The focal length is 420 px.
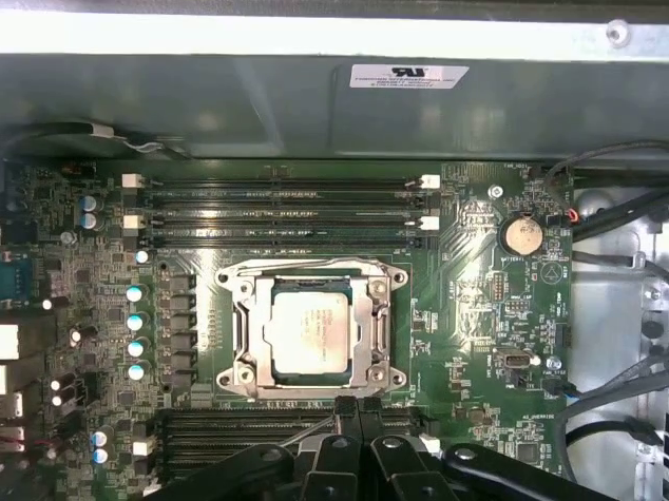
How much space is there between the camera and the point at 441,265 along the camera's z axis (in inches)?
9.00

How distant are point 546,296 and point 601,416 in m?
0.086

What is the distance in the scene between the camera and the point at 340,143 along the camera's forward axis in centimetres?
19.6

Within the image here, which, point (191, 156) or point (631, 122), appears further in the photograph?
point (191, 156)

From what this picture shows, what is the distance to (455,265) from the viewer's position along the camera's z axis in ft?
0.751

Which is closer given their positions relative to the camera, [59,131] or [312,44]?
[312,44]

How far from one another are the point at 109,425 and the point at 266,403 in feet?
0.285

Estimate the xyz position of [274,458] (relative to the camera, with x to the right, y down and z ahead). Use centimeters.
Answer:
(-1.5, 5.3, 10.5)

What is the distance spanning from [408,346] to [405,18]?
6.72 inches

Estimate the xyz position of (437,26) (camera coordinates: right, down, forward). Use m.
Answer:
(0.025, -0.054, 0.100)

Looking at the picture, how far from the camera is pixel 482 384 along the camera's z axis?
0.232m

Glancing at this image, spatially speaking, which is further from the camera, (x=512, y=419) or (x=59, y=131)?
(x=512, y=419)

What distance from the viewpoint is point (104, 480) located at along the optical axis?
22.7 centimetres

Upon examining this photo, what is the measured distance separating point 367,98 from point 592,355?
0.703ft

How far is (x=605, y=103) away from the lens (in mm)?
136

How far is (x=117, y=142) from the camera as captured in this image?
0.195 metres

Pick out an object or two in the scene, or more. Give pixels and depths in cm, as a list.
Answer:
- cpu cover (375, 335): 22.3 cm

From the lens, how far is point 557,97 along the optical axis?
0.130 metres
